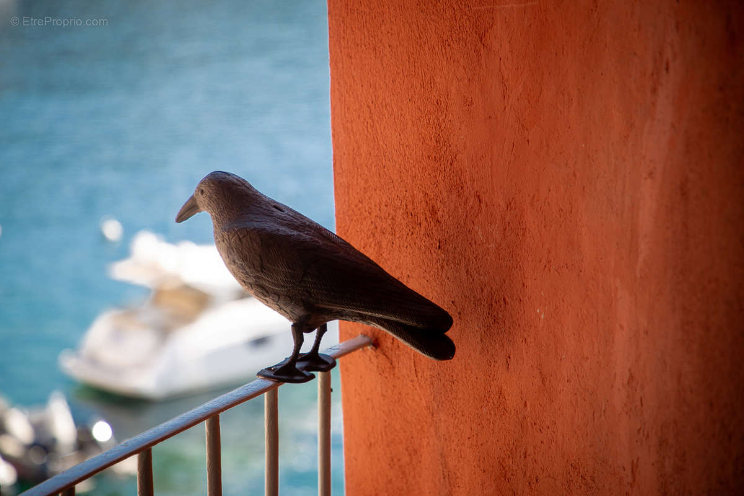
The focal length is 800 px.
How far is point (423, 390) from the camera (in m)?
1.121
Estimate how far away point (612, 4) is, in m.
0.824
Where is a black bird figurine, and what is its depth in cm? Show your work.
Pixel: (309, 276)
Endpoints: (189, 198), (447, 358)
Apparent size = sqrt((447 - 189)**2 + (358 - 198)**2) = 304 px
Physical size ~ 35.0 cm
Depth = focal length * physical size / apparent size = 800 * 35.0 / 304 = 92.1 cm
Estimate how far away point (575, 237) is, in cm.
89.1
